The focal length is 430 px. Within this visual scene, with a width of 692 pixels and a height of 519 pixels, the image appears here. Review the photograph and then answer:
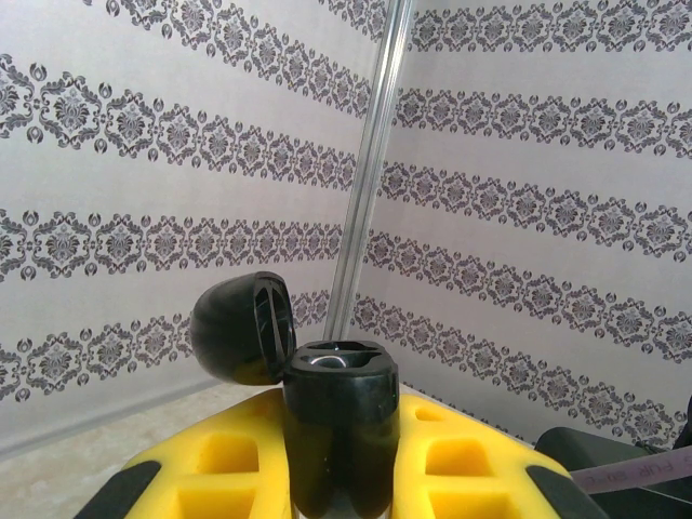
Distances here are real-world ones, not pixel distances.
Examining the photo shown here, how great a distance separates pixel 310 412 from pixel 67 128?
45.9cm

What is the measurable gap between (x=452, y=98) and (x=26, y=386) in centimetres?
72.8

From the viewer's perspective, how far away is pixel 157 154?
1.619 feet

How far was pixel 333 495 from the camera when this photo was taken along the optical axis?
0.226 ft

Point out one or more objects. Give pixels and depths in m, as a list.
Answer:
- black charging case [341, 395]: 0.067 m

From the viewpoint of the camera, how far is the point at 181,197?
534 mm

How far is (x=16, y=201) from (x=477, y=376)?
27.06 inches

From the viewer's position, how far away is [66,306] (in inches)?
17.93

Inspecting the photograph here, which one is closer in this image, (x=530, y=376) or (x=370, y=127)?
(x=530, y=376)

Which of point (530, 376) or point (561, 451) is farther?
point (530, 376)

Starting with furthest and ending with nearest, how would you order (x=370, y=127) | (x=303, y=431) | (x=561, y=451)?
(x=370, y=127) > (x=561, y=451) > (x=303, y=431)

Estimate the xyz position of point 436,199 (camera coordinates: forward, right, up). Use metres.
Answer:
(0.760, 0.174, 0.113)

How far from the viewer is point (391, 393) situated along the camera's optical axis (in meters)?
0.07

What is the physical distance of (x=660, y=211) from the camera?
1.882 ft

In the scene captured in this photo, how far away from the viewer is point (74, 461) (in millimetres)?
422

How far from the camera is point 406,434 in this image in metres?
0.07

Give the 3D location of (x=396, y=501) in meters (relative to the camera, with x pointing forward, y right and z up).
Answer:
(0.056, 0.008, -0.032)

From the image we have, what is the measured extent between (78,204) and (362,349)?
1.473 ft
